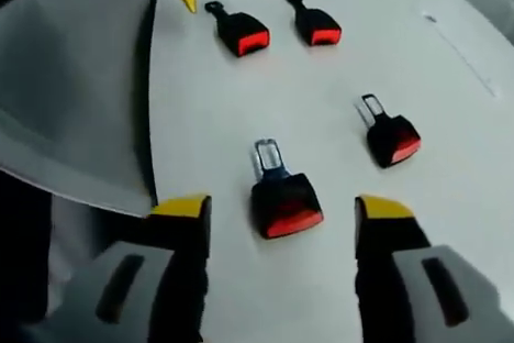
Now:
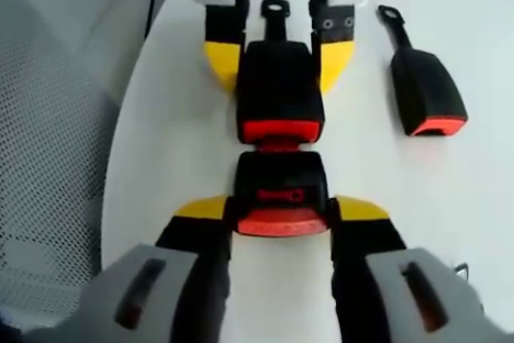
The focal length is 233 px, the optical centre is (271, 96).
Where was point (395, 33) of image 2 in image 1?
[296, 5]
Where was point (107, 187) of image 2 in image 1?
[151, 99]
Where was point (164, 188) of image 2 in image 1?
[189, 87]
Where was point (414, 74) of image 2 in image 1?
[307, 18]
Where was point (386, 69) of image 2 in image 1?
[293, 23]
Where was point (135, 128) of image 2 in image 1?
[163, 68]
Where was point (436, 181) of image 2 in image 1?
[334, 64]
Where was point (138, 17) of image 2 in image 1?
[139, 21]
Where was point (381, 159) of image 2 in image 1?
[297, 57]
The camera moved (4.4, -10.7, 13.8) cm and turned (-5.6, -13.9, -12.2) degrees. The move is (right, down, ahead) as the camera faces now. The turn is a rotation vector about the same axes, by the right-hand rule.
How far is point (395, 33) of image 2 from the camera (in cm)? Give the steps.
In image 1: (296, 5)
Lens distortion: too large to triangulate
Estimated depth ≈ 20.1 cm
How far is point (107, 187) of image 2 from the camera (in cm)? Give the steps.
In image 1: (151, 99)
Lens distortion: too large to triangulate
Estimated depth ≈ 12.2 cm
